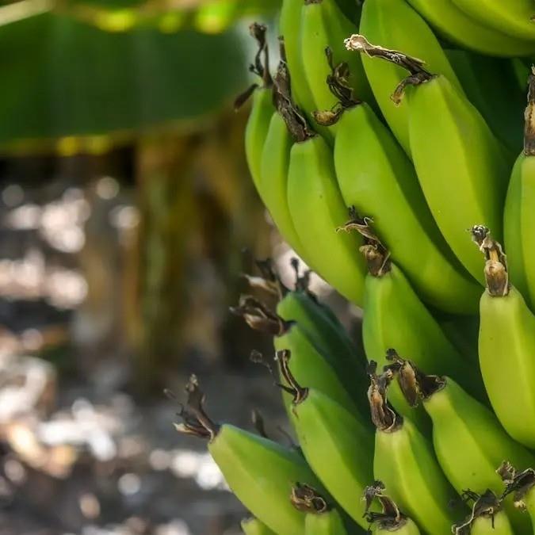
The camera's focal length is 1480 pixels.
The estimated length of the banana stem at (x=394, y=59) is 4.0cm.
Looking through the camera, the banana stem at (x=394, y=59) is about 66.1cm away.
